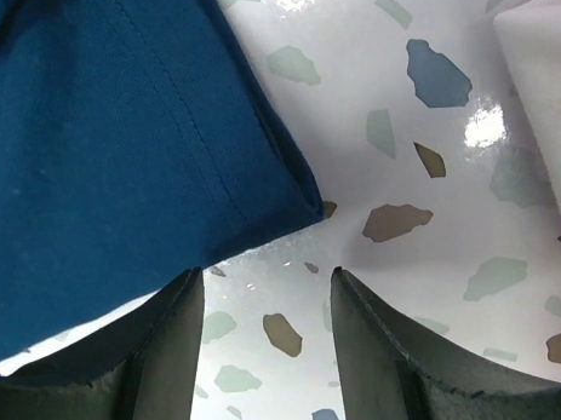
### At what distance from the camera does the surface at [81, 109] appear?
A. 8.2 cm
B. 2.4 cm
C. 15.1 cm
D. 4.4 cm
C

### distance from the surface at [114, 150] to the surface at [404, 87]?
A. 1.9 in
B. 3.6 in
B

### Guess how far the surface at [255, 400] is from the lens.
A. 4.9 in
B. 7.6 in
B

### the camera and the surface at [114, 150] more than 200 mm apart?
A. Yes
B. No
B

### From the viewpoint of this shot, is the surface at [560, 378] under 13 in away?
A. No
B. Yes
B

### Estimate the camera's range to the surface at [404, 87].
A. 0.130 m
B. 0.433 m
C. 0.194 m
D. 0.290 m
A

